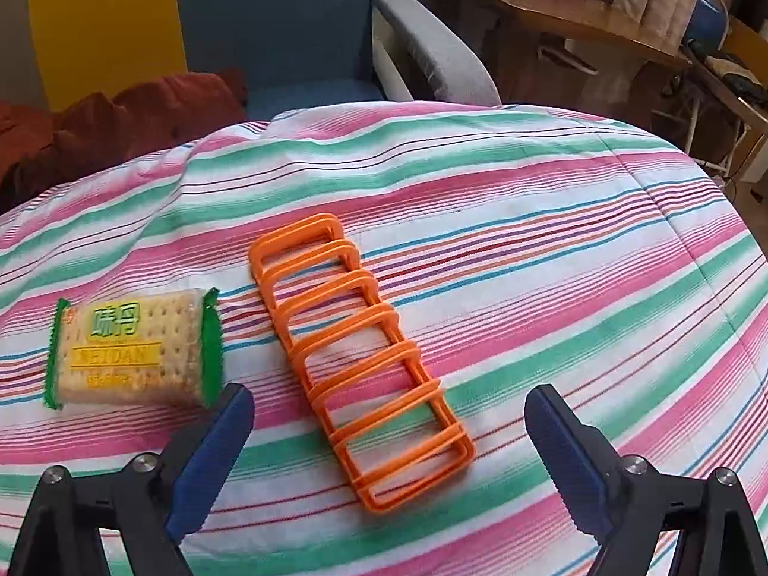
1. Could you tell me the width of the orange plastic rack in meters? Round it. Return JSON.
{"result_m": 0.05}
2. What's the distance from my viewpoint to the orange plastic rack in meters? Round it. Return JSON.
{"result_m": 0.18}
